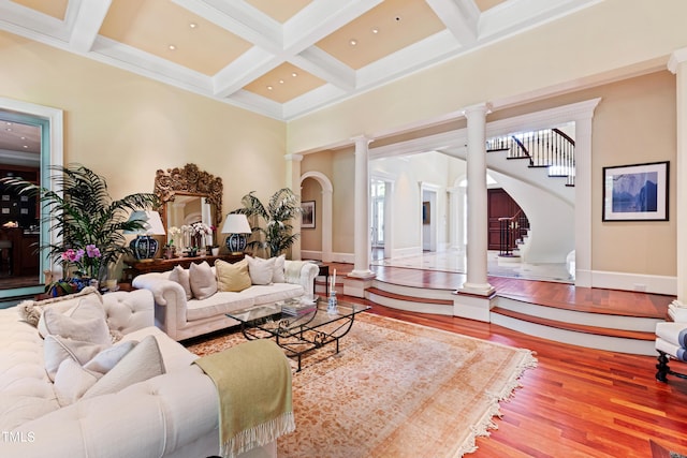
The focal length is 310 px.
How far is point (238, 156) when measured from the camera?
5820 millimetres

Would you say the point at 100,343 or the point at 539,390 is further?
the point at 539,390

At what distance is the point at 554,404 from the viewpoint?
2.29m

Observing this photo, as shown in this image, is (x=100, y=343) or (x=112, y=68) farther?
(x=112, y=68)

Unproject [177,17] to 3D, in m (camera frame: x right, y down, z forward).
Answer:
(-2.00, -2.55, 3.73)

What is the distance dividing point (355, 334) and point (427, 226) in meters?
8.73

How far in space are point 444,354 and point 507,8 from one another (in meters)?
3.93

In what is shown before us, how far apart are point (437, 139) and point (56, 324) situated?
19.0 ft

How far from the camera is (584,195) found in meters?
4.57

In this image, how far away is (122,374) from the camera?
48.1 inches

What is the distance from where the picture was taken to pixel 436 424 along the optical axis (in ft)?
6.80

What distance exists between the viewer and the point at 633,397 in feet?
7.81

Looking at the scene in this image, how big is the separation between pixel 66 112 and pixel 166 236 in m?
2.02

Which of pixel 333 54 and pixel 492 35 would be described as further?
pixel 333 54

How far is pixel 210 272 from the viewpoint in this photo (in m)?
3.81

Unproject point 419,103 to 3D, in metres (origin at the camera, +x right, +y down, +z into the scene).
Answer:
(1.12, -1.87, 4.59)

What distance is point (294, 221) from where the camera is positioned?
662 centimetres

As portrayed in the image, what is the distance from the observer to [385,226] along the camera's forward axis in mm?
8547

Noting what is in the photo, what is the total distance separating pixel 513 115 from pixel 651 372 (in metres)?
3.85

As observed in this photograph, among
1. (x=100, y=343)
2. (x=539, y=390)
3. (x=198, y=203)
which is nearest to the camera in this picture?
(x=100, y=343)

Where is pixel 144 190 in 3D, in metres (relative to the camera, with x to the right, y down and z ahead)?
(-3.01, -0.58, 4.68)

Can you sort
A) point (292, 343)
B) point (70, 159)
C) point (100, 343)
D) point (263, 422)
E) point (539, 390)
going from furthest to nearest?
point (70, 159), point (292, 343), point (539, 390), point (100, 343), point (263, 422)

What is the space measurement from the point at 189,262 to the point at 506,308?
4655 millimetres
